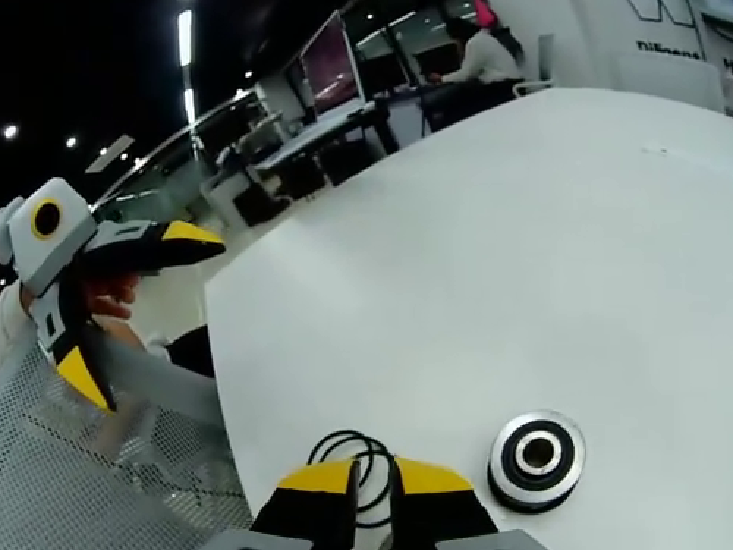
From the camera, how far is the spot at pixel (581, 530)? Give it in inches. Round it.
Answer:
3 inches.
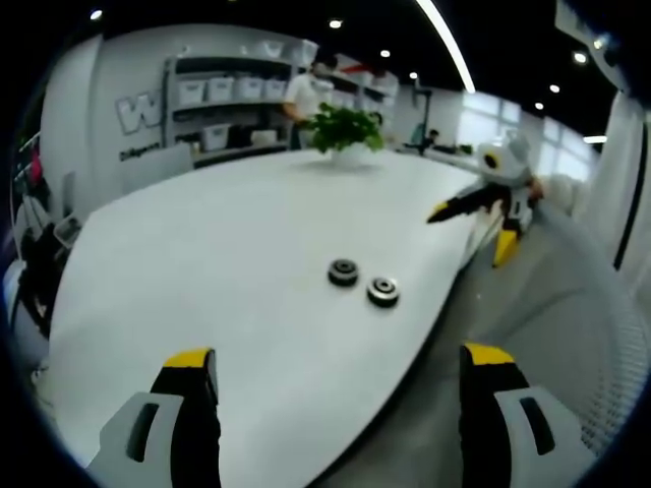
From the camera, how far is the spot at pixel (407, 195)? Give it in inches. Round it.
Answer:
26 inches.
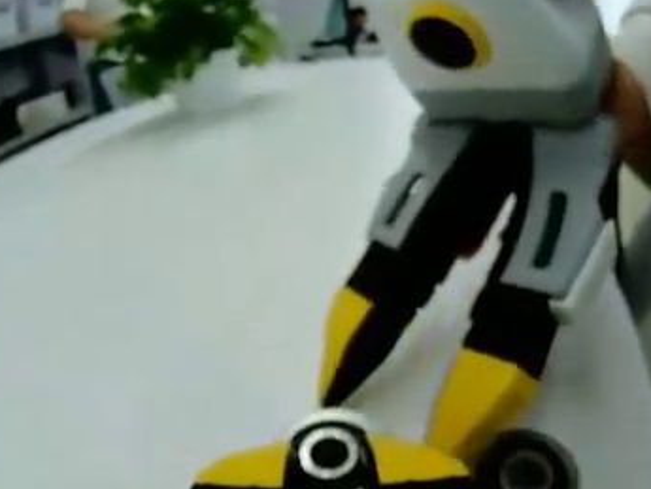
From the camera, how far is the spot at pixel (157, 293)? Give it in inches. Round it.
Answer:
9 inches.
